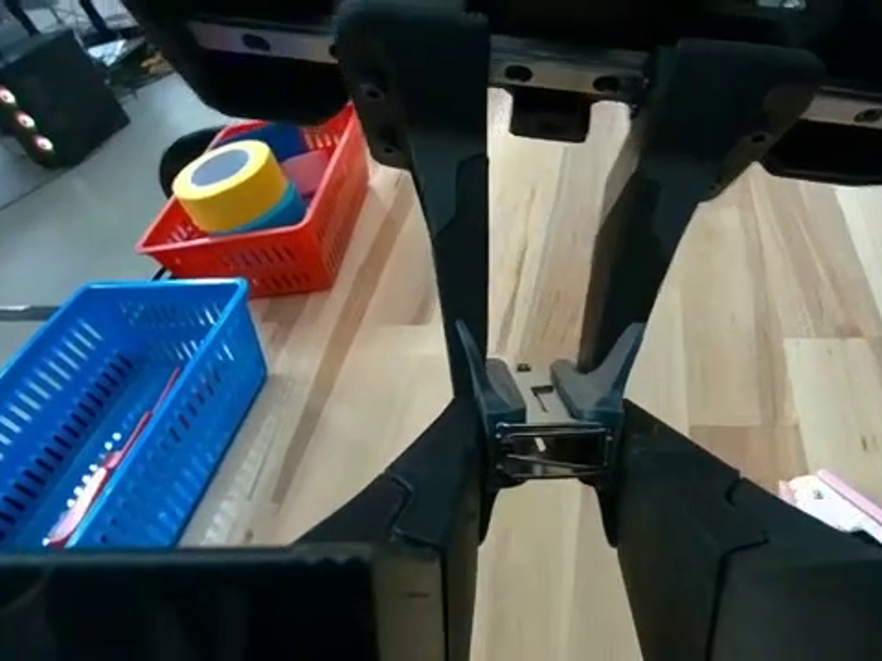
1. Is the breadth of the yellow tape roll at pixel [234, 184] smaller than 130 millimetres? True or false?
true
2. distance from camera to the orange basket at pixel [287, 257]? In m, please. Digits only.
0.350
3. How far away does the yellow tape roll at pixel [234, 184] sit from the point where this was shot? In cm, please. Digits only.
33.8
